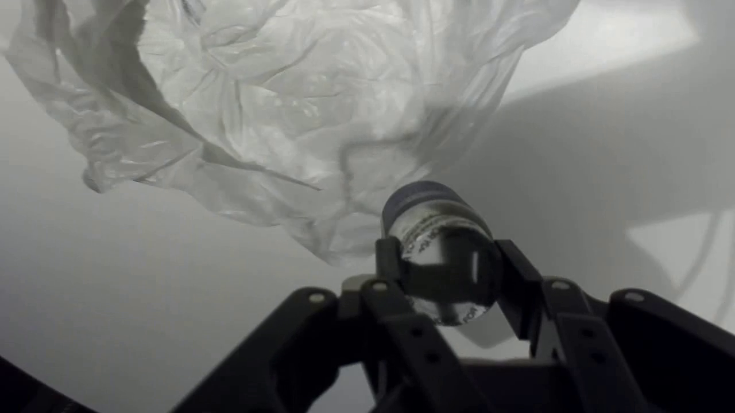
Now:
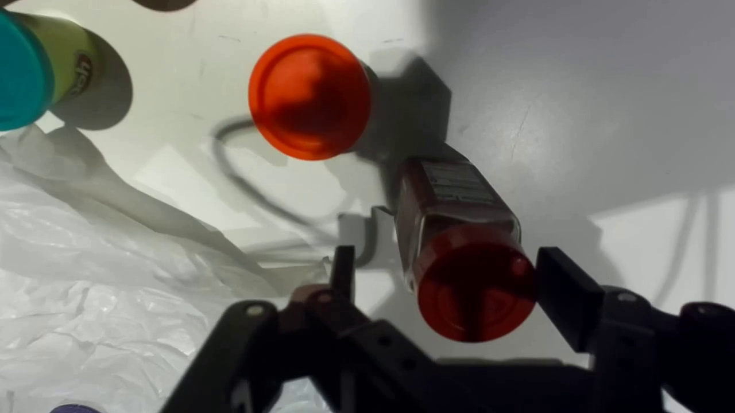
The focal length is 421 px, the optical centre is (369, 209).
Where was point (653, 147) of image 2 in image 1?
out of view
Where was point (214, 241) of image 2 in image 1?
out of view
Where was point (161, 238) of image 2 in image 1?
out of view
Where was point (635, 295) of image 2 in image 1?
on the gripper
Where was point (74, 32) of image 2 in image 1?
out of view
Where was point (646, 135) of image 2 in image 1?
out of view
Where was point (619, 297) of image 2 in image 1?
on the gripper
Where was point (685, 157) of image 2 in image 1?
out of view
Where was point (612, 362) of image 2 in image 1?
on the gripper
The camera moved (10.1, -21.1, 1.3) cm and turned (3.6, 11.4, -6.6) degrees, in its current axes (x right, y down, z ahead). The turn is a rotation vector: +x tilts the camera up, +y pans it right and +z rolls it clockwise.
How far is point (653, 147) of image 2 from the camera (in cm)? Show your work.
Match in image 1: out of view, so can't triangulate
Estimated depth ≈ 24.2 cm
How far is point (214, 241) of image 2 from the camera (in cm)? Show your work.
Match in image 1: out of view, so can't triangulate
Estimated depth ≈ 26.3 cm
